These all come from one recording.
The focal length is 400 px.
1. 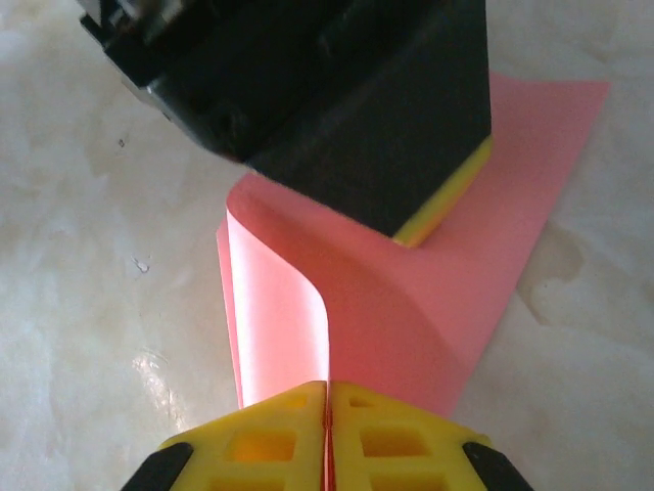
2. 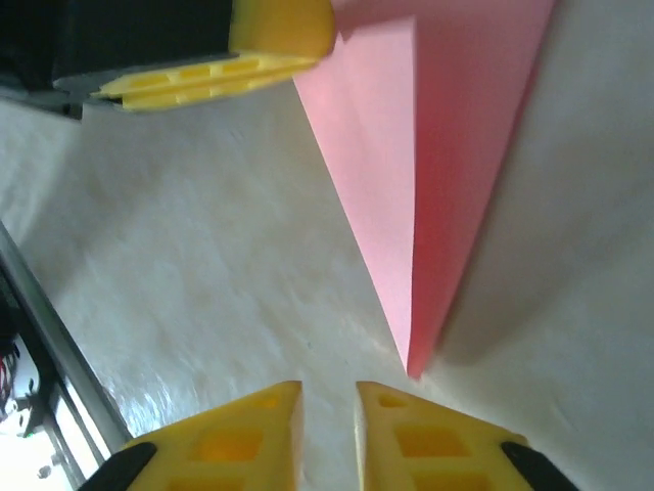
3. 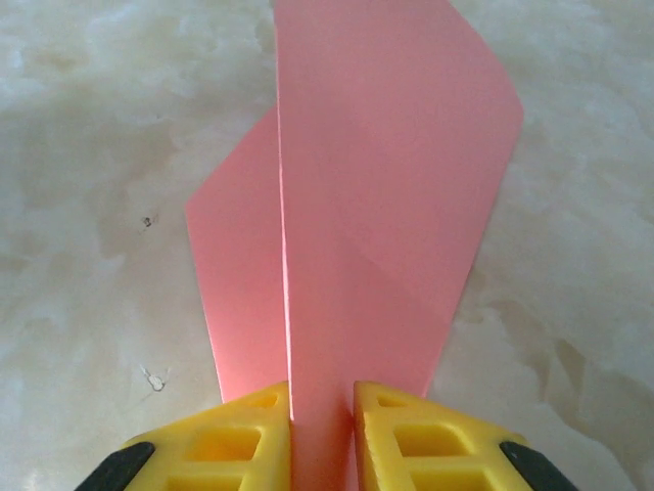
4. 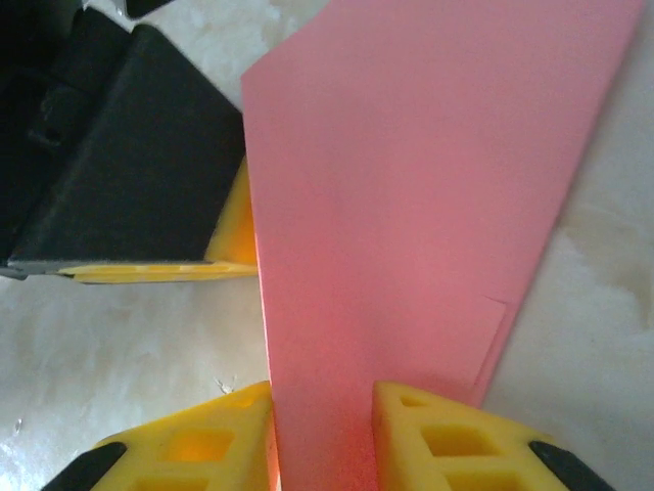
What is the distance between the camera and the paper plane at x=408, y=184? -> 12.0 cm
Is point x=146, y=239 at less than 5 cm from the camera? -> No
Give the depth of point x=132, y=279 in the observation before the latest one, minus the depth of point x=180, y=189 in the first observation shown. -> -2.5 cm
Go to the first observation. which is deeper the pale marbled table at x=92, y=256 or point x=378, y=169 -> The pale marbled table at x=92, y=256
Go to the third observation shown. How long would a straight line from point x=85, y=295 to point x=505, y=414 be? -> 13.1 cm
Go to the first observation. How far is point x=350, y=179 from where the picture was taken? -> 8.0 cm
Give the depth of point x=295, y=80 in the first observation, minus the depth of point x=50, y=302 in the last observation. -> -12.0 cm
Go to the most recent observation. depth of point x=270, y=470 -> 7.8 cm
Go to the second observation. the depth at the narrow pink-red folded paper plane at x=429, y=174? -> 11.5 cm
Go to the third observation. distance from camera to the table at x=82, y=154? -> 15.7 cm
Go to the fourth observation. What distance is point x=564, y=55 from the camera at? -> 11.4 cm
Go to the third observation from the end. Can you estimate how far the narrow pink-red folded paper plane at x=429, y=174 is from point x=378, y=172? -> 2.0 cm
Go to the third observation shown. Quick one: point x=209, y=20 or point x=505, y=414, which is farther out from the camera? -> Point x=209, y=20
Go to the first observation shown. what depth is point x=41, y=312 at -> 14.9 cm
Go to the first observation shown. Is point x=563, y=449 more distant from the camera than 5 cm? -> Yes
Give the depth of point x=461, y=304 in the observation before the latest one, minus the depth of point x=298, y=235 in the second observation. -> -2.7 cm
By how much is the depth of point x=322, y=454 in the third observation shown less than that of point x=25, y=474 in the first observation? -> 4.6 cm
